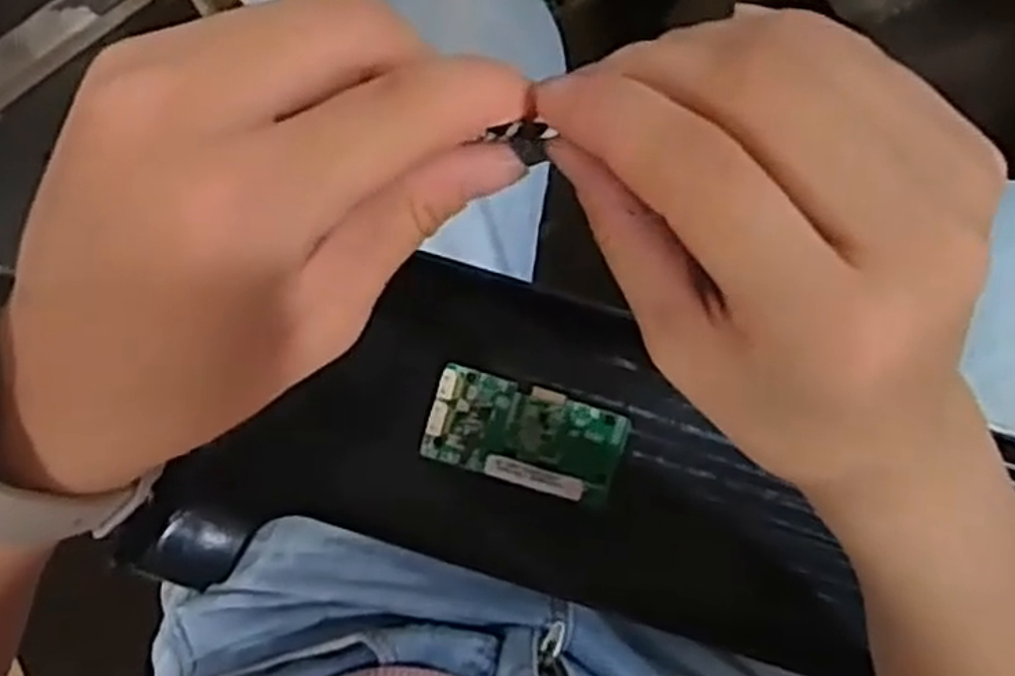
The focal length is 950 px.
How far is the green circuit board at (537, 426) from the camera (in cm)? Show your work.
Edge pixels: (430, 407), (618, 464)
True size ≈ 9.7 cm
Size in the image = √((618 − 430)² + (464 − 407)²) = 196 px
Depth = focal length × true size ÷ size in the image = 950 × 9.7 ÷ 196 = 47.0 cm
